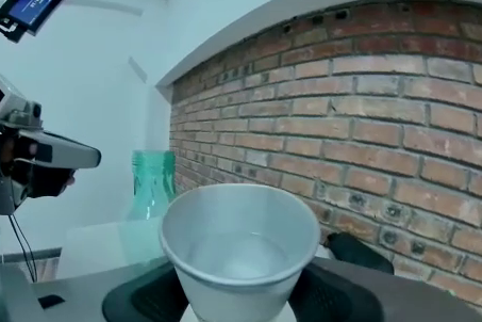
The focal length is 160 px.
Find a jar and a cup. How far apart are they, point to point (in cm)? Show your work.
Jar: pixel (150, 182), depth ≈ 20.4 cm
Cup: pixel (238, 258), depth ≈ 10.2 cm
Difference across the image ≈ 12.8 cm
Depth difference = 20.4 - 10.2 = 10.2 cm
Distance = √(difference across the image² + depth difference²) = √(12.8² + 10.2²) = 16.4 cm
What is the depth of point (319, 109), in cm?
40.3
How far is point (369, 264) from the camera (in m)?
0.242
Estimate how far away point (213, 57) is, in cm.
75.1
